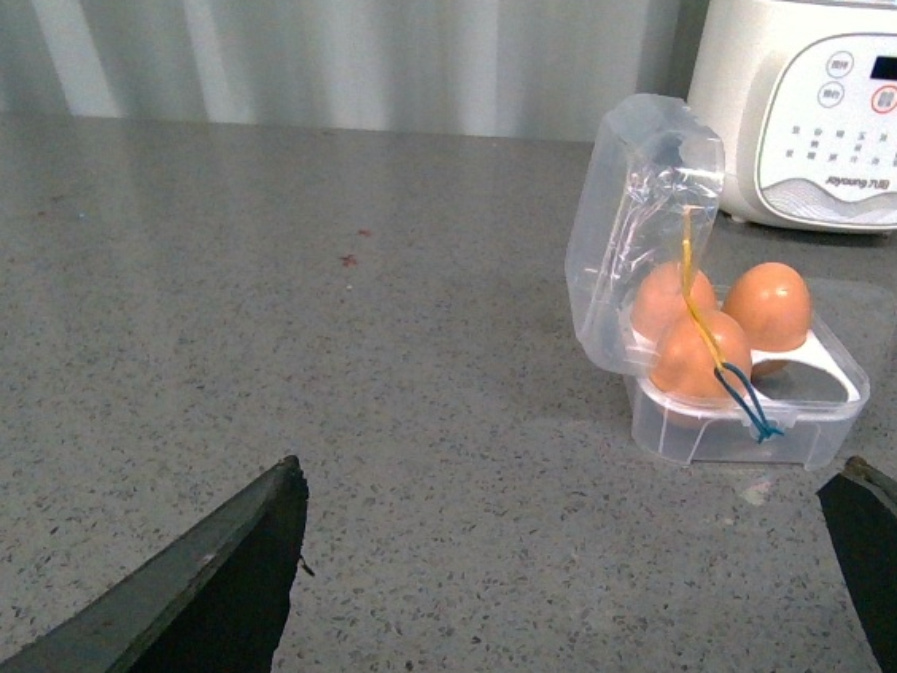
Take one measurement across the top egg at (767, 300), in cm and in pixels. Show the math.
True span ~ 4.2 cm
Endpoints: (747, 273), (800, 344)
Apparent span = sqrt((800 - 747)**2 + (344 - 273)**2) = 89 px
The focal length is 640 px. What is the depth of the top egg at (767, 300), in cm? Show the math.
Depth = focal length * true span / apparent span = 640 * 4.2 / 89 = 30.2 cm
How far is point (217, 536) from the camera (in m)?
0.078
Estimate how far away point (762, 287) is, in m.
0.300
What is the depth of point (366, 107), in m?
0.730
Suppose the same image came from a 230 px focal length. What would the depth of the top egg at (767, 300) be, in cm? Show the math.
Depth = focal length * true span / apparent span = 230 * 4.2 / 89 = 10.9 cm
